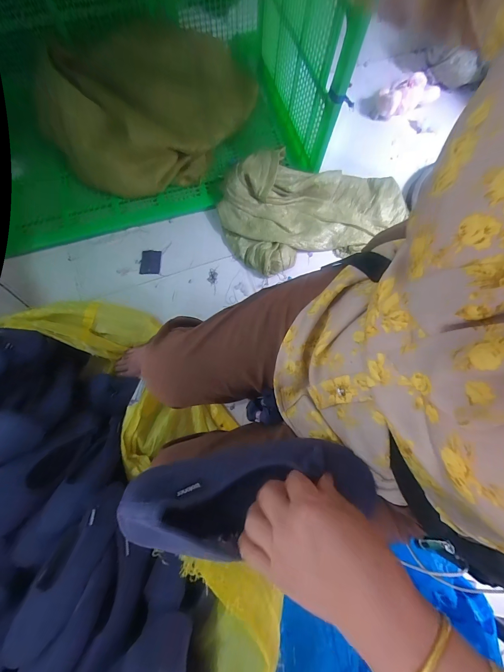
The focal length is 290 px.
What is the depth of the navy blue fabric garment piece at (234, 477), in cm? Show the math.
Edges: (121, 533), (369, 469)
Actual span: about 25.8 cm
Span in the image = sqrt((369 - 121)^2 + (533 - 469)^2) = 256 px
Distance from the camera = focal length * actual span / span in the image = 290 * 25.8 / 256 = 29.2 cm
